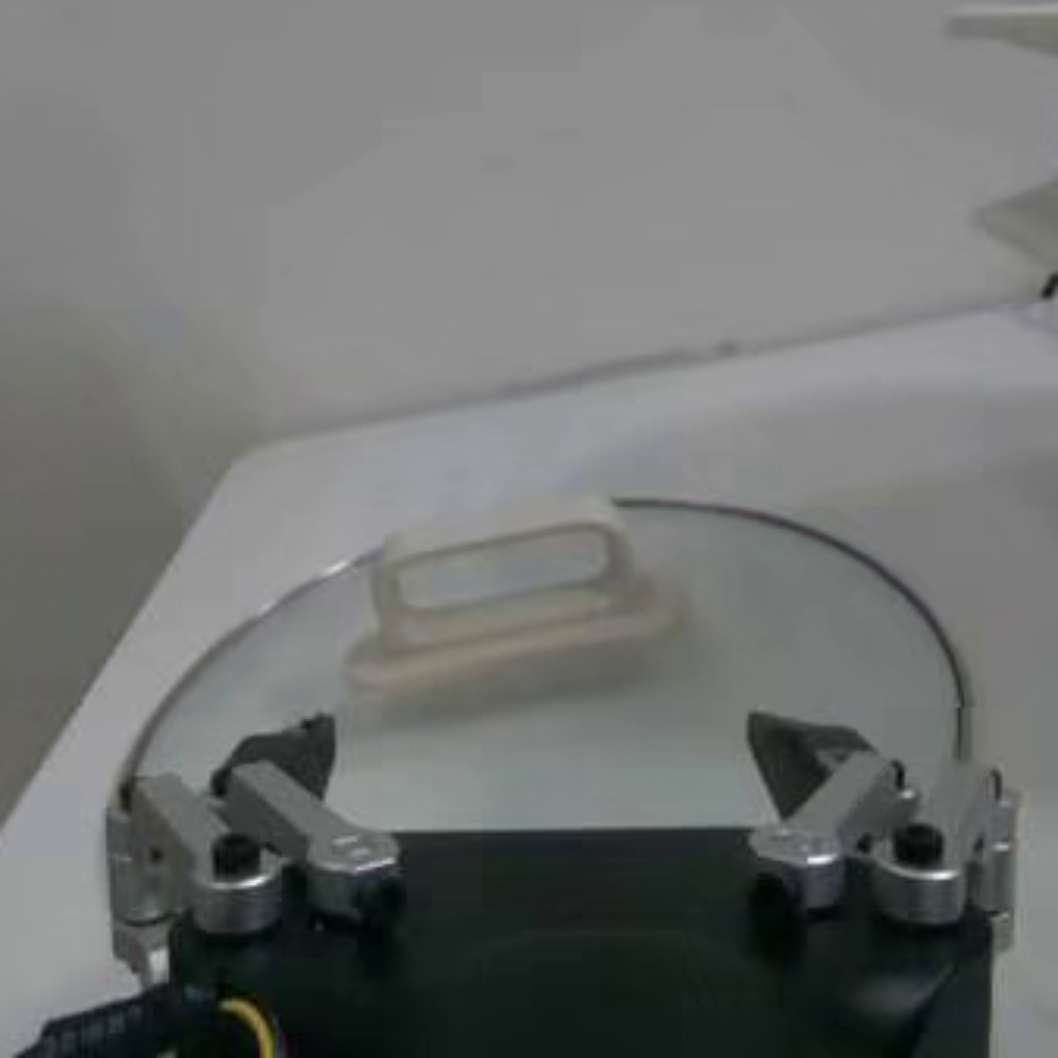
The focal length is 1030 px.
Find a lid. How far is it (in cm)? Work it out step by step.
Pixel: (539, 655)
Opposite edges: (187, 671), (957, 658)
Size in pixels = √((957 - 187)² + (671 - 658)²) = 770 px
Actual size ≈ 28.6 cm
Distance from the camera = focal length · actual size / size in pixels = 1030 · 28.6 / 770 = 38.3 cm
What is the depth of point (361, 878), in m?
0.152
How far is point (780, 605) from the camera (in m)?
0.378
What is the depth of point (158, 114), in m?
0.596
